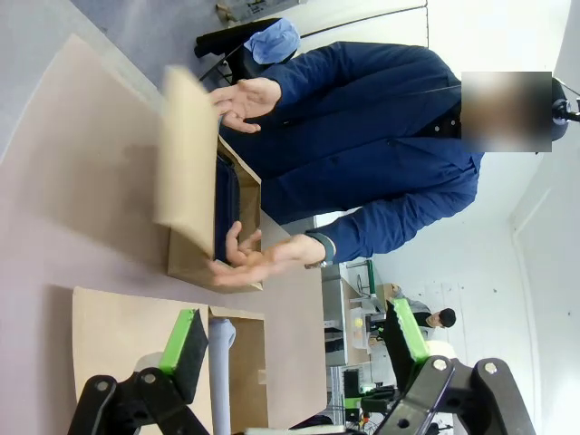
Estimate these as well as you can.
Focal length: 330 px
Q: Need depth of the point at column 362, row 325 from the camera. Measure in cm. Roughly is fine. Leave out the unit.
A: 257
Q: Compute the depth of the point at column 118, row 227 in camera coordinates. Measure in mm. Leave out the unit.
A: 415
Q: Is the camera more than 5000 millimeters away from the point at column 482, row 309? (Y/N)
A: N
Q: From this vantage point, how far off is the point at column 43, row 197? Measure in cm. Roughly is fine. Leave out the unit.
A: 31
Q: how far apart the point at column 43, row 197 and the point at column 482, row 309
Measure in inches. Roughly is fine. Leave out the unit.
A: 155
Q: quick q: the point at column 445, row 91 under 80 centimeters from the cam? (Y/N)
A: Y
